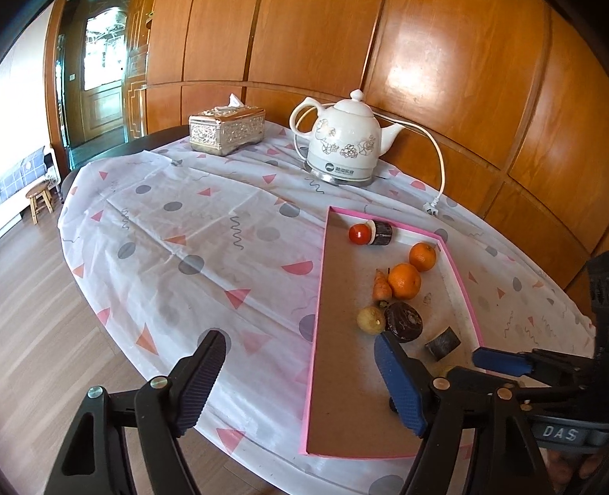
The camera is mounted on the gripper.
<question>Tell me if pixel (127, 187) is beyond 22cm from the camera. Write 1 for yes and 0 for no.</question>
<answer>1</answer>
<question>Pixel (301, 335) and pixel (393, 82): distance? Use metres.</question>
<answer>0.573</answer>
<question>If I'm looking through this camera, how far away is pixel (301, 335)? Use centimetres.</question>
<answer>21.2</answer>
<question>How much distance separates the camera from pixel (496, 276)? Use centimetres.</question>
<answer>36.2</answer>
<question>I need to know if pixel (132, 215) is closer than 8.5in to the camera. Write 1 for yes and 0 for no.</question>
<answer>0</answer>
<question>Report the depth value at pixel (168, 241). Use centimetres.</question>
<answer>27.5</answer>
